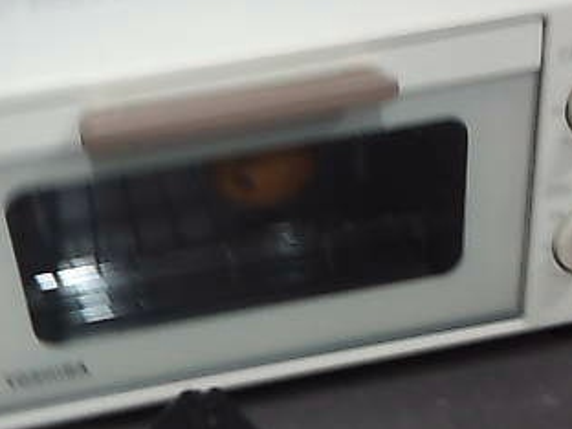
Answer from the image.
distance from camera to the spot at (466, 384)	46.7 centimeters
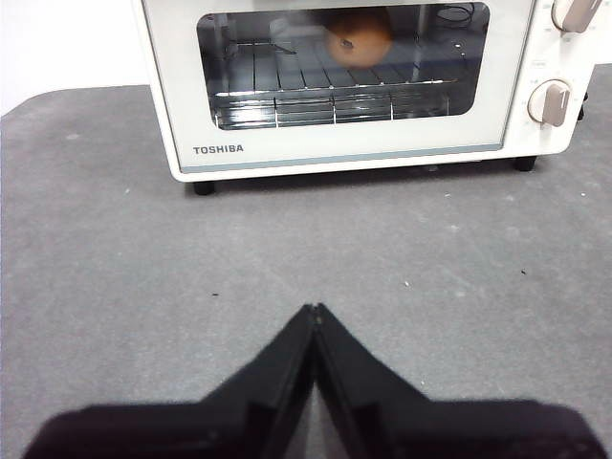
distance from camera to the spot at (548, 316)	27.5 centimeters
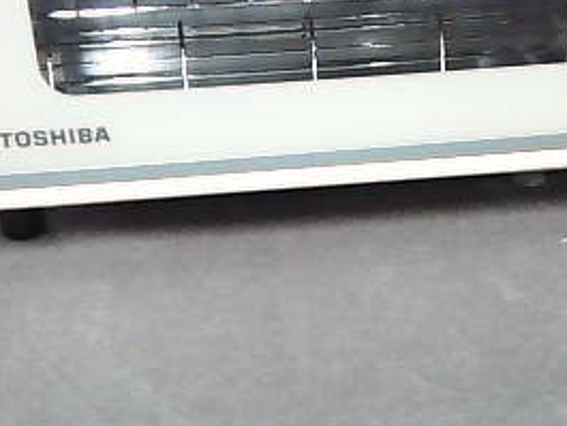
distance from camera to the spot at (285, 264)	38.9 centimeters
